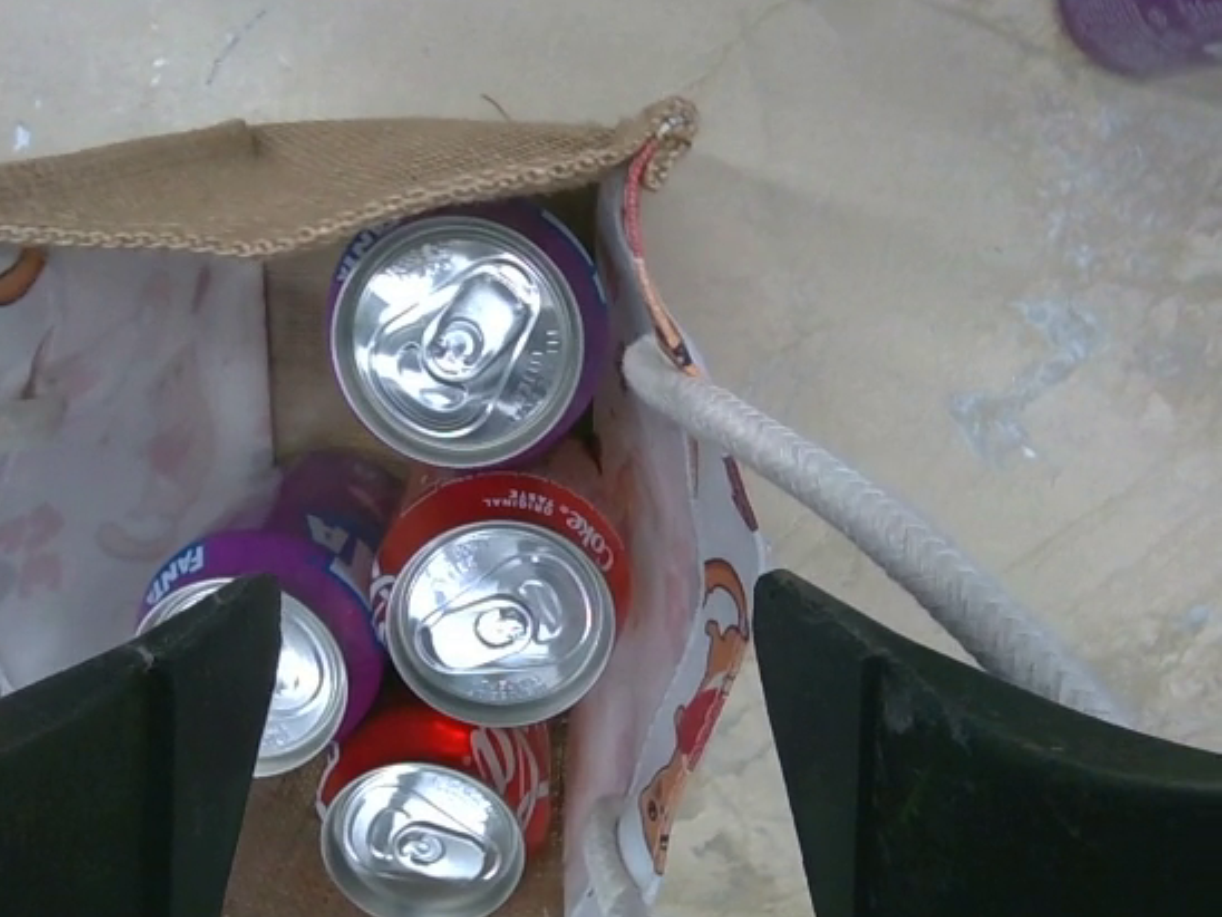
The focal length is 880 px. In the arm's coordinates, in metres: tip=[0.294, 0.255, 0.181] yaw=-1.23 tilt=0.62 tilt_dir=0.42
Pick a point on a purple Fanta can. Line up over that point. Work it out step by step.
Purple Fanta can: at (1140, 10)
Spot straight below the gripper: (533, 497)
Gap right in the picture ~ 0.156 m
Gap up in the picture ~ 0.116 m
Picture right, in the arm's axes = (cos(yaw), sin(yaw)) = (cos(-1.23), sin(-1.23)) = (0.334, -0.942)
Picture up, in the arm's axes = (-sin(yaw), cos(yaw)) = (0.942, 0.334)
Move = gap right * picture right + gap up * picture up = 0.156 * (0.334, -0.942) + 0.116 * (0.942, 0.334) = (0.161, -0.108) m
Goal = tip + move = (0.294, 0.255) + (0.161, -0.108) = (0.455, 0.147) m
Distance to move = sqrt(0.161**2 + (-0.108)**2) = 0.194 m
Lined up before the move (within 0.02 m)? 0.194 >= 0.02, so no
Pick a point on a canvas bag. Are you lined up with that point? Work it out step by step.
Canvas bag: at (130, 389)
Spot straight below the gripper: (533, 497)
Gap right in the picture ~ -0.117 m
Gap up in the picture ~ 0.019 m
Picture right, in the arm's axes = (cos(yaw), sin(yaw)) = (cos(-1.23), sin(-1.23)) = (0.334, -0.942)
Picture up, in the arm's axes = (-sin(yaw), cos(yaw)) = (0.942, 0.334)
Move = gap right * picture right + gap up * picture up = -0.117 * (0.334, -0.942) + 0.019 * (0.942, 0.334) = (-0.021, 0.117) m
Goal = tip + move = (0.294, 0.255) + (-0.021, 0.117) = (0.273, 0.372) m
Distance to move = sqrt((-0.021)**2 + 0.117**2) = 0.119 m
Lined up (within 0.02 m)? 0.119 >= 0.02, so no
